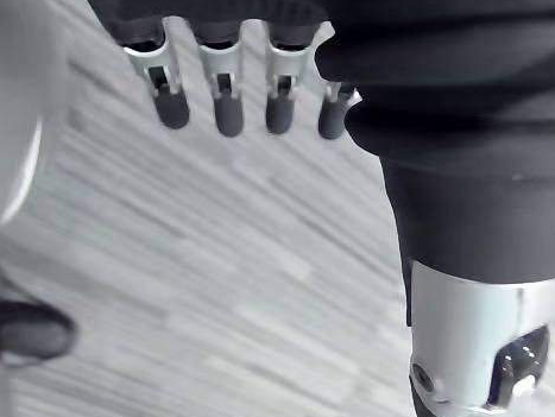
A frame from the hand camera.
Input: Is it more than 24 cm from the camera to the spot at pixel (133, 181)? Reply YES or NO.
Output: YES
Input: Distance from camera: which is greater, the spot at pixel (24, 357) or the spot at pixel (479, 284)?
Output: the spot at pixel (24, 357)
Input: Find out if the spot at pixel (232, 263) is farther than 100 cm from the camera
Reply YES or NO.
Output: NO
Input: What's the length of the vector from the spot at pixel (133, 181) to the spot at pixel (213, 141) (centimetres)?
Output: 15.1 cm
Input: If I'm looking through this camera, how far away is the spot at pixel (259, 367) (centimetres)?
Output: 73.0 cm
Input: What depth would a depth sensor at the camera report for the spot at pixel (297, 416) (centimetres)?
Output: 78.4 cm
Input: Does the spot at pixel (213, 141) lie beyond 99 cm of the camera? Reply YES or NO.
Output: NO
